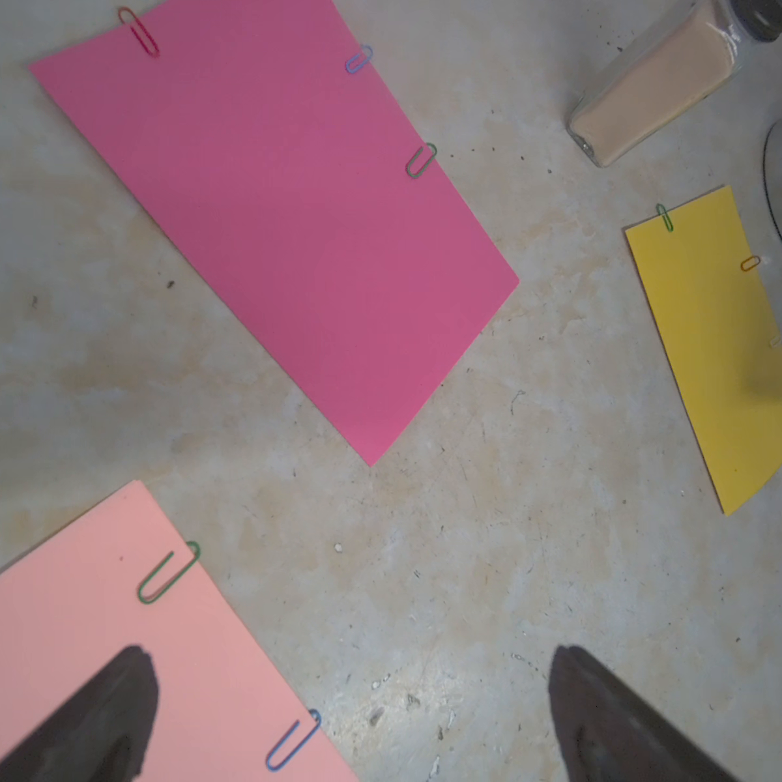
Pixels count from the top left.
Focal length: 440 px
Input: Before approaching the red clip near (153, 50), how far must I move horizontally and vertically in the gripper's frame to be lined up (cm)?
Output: left 8.3 / up 13.5
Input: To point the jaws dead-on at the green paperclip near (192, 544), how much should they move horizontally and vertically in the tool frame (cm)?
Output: left 6.1 / down 3.8
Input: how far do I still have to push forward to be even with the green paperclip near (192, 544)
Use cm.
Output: 7.6
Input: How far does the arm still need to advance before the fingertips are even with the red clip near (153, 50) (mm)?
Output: 178
